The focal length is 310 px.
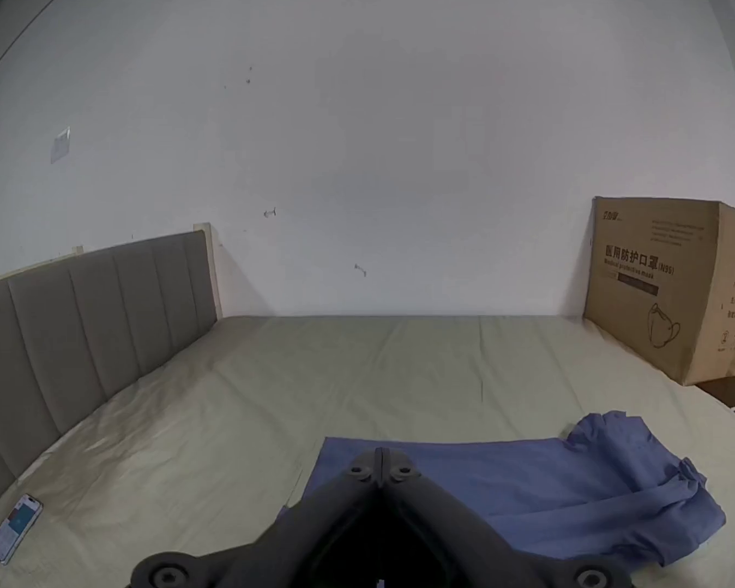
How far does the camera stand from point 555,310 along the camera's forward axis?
1100 millimetres

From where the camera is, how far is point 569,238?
1.027 metres

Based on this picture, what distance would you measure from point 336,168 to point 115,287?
789 millimetres

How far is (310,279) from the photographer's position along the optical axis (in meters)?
1.144

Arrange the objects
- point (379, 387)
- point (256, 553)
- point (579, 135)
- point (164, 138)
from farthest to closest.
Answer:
point (164, 138)
point (579, 135)
point (379, 387)
point (256, 553)

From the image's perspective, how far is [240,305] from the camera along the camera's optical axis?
3.899 feet

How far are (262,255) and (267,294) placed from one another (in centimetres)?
15.4

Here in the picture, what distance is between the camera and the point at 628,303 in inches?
31.25

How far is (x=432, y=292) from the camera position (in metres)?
1.121

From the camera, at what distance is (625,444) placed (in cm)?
33.9

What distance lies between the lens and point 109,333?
588mm

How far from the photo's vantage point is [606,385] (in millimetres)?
571

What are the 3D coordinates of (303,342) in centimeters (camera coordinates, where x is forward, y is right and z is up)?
(89.3, -19.0, -14.3)

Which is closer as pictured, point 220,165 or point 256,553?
point 256,553

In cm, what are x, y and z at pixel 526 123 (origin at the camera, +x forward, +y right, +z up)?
(93.6, 57.3, 64.1)

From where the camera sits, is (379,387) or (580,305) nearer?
(379,387)

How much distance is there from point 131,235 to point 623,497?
1.784m

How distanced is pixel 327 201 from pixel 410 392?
2.420 ft

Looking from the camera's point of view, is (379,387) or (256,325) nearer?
(379,387)

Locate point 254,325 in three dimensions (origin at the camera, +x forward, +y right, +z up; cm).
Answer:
(106.6, -40.7, -10.9)

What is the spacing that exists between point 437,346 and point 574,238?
739mm

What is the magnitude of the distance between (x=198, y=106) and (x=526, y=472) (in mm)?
1524

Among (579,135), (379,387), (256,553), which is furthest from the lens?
(579,135)
